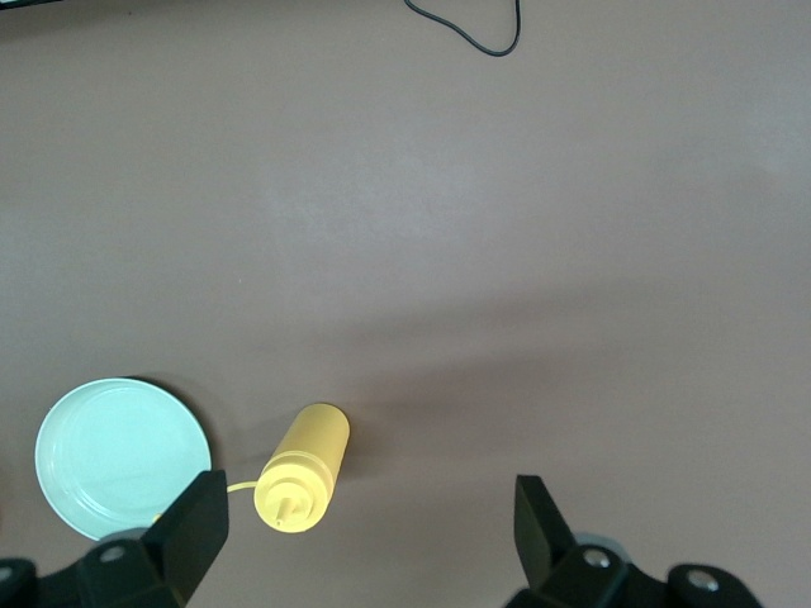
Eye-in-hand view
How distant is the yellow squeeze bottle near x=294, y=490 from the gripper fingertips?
About 0.271 meters from the yellow squeeze bottle near x=294, y=490.
